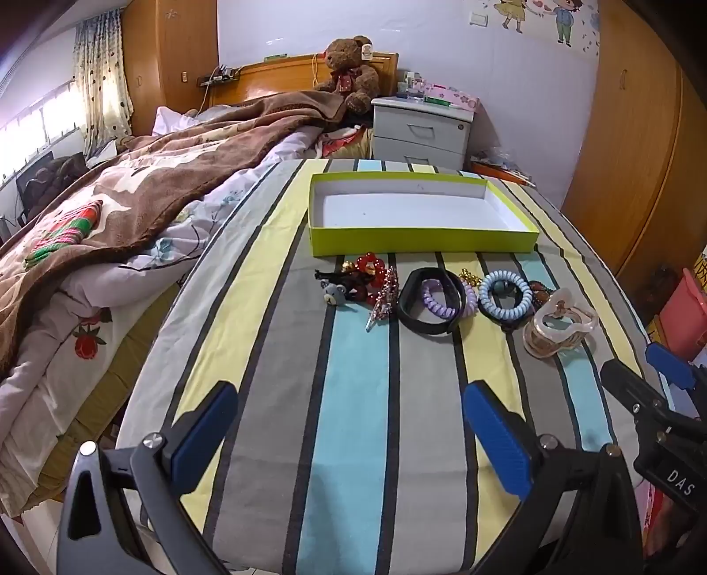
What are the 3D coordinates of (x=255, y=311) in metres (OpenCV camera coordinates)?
(-0.080, 0.006, 0.222)

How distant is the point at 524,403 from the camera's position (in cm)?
16.5

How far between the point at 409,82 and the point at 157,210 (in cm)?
123.2

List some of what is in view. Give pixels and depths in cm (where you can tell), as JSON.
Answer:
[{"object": "empty green box", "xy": [420, 217], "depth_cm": 32.7}, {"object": "red bead bracelet", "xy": [370, 264]}]

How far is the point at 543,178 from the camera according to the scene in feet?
3.561

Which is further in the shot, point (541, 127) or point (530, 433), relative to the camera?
point (541, 127)

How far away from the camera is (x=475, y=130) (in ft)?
3.612

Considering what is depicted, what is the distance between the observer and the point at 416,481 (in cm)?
13.5

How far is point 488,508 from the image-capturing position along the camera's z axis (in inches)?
4.60

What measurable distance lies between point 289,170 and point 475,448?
1.598ft

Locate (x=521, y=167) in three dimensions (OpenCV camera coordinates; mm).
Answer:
(923, -734, 1116)

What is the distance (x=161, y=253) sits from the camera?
0.400m

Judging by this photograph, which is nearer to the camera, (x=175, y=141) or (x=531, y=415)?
(x=531, y=415)

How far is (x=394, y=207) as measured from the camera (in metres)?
0.343

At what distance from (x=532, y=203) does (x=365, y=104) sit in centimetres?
84.1

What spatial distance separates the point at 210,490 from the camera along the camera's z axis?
123 mm

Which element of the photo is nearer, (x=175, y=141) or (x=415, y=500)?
(x=415, y=500)

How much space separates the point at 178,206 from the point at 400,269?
1.551ft
